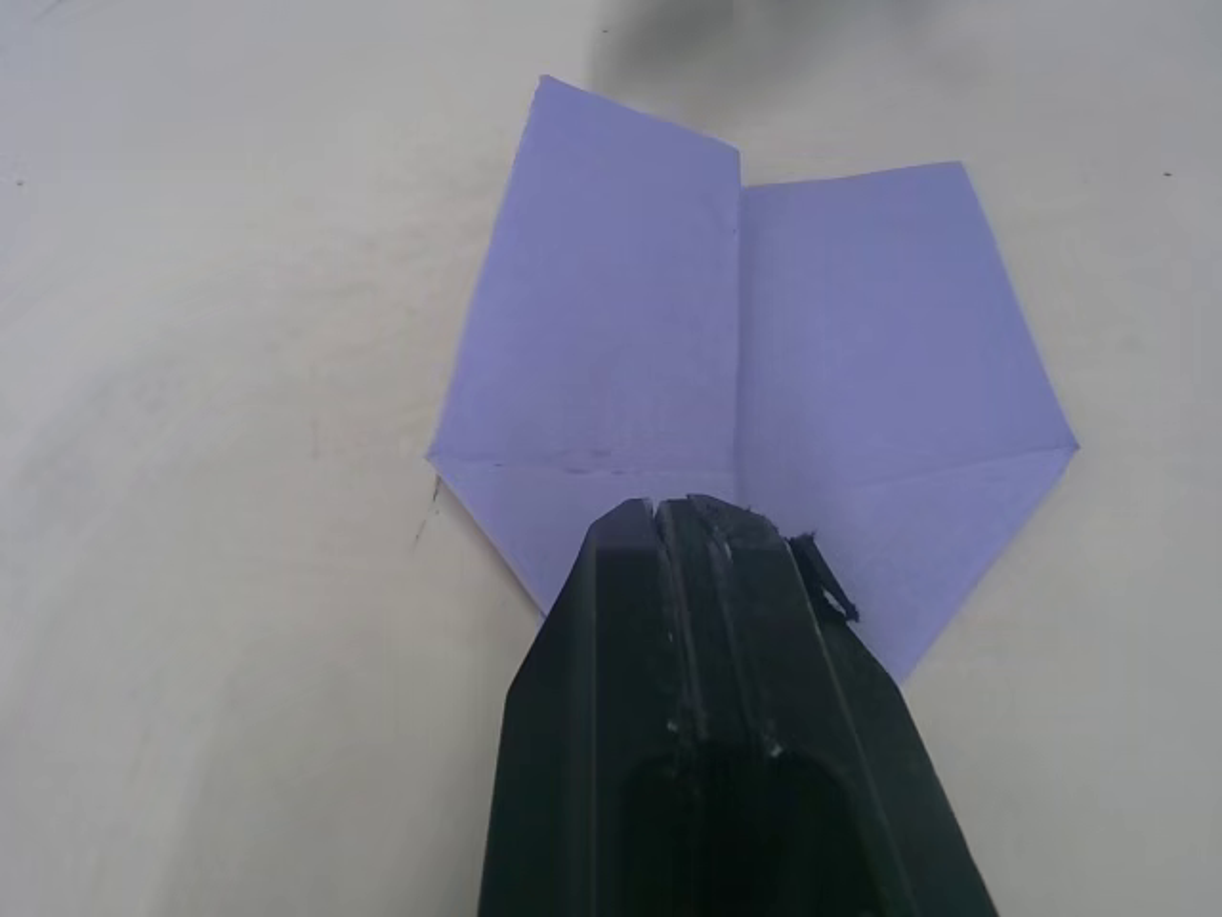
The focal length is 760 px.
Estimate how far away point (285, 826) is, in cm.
9.2
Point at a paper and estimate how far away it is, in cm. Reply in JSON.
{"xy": [808, 352], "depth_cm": 11.5}
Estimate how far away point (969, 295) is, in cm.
11.8
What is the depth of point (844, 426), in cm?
10.7
